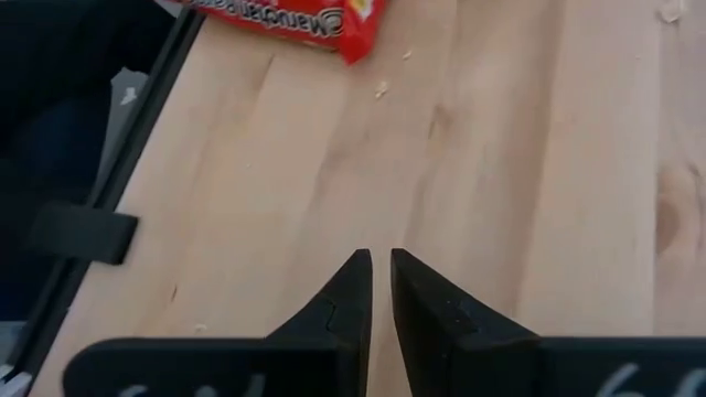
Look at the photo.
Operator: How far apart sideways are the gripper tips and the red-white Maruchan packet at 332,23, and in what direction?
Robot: Left: 1.9cm
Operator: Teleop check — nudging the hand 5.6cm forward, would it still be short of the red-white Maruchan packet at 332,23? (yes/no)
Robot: Yes
